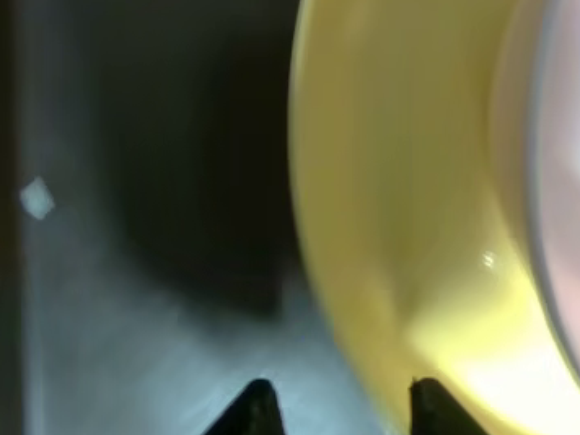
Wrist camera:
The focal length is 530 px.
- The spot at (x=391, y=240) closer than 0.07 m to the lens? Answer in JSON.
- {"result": false}
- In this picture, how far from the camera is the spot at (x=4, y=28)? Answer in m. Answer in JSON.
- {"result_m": 0.102}
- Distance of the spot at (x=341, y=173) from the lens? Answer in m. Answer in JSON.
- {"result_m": 0.106}
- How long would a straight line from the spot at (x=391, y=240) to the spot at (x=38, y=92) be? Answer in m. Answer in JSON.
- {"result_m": 0.074}
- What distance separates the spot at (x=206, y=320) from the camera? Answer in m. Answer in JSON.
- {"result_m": 0.114}
